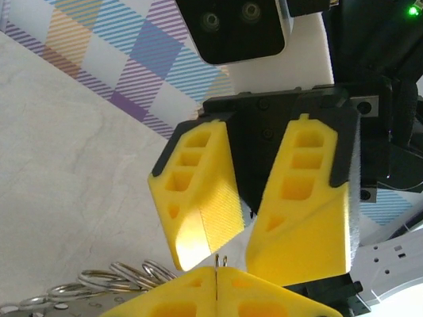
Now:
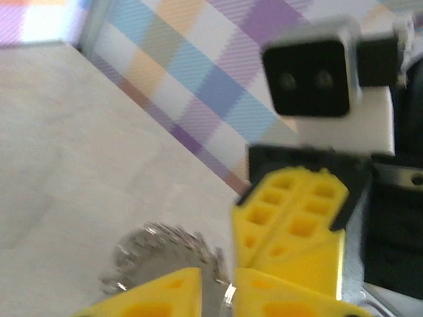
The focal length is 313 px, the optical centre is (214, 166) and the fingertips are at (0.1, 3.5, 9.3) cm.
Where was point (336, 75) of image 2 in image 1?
[263, 6]
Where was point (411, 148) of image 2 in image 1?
[349, 76]
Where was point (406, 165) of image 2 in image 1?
[353, 95]
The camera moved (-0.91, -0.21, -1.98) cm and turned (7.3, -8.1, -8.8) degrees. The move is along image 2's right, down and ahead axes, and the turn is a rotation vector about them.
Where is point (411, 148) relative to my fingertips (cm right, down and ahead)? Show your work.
Same point in image 1: (349, 76)
Lens distortion: small
Without the rotation = (349, 76) rotated by (-7.3, 8.1, 8.8) degrees = (411, 139)
Disparity in y = 139 − 148 = -9 px, too small to triangulate
Depth ≈ 19.5 cm
Right of the camera = (x − centre x) × depth / focal length = (411 − 214) × 19.5 / 313 = 12.3 cm
Down from the camera = (y − centre y) × depth / focal length = (148 − 166) × 19.5 / 313 = -1.1 cm
From the fingertips = (right, down, depth) − fingertips = (12.3, -1.1, 19.5) − (0.1, 3.5, 9.3) = (12.2, -4.6, 10.2) cm
Between the fingers? no
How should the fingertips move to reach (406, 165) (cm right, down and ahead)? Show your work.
Same point in image 1: (353, 95)
Lens distortion: small
Without the rotation = (353, 95) rotated by (-7.3, 8.1, 8.8) degrees = (414, 159)
Disparity in x = 414 − 406 = 8 px, too small to triangulate
Depth ≈ 15.1 cm
Right of the camera = (x − centre x) × depth / focal length = (406 − 214) × 15.1 / 313 = 9.3 cm
Down from the camera = (y − centre y) × depth / focal length = (165 − 166) × 15.1 / 313 = 0.0 cm
From the fingertips = (right, down, depth) − fingertips = (9.3, 0.0, 15.1) − (0.1, 3.5, 9.3) = (9.2, -3.5, 5.8) cm
Between the fingers? no
